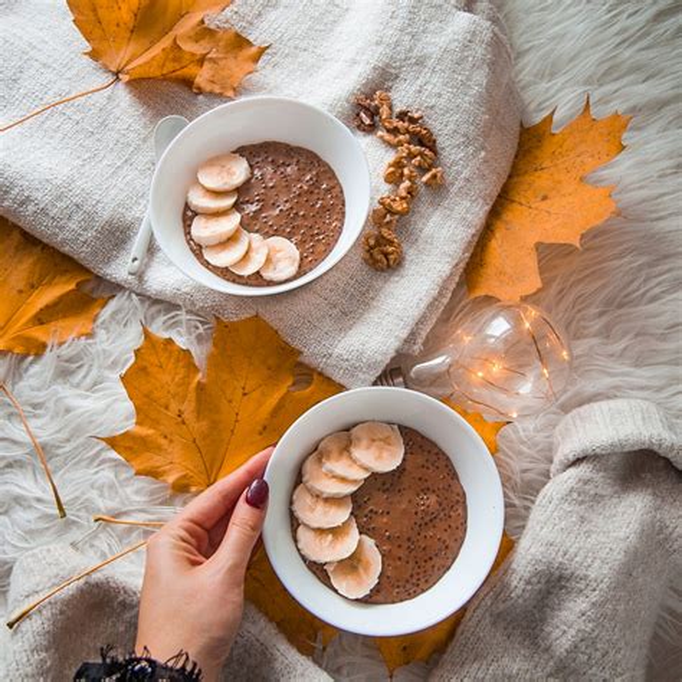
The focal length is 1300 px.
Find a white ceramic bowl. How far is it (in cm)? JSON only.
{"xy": [465, 468], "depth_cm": 77.0}
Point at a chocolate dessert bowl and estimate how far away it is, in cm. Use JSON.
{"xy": [390, 505], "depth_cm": 77.0}
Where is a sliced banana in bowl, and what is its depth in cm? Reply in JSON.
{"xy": [328, 541], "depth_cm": 75.8}
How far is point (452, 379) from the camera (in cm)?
81.8
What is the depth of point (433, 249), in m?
0.813
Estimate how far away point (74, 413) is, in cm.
81.3
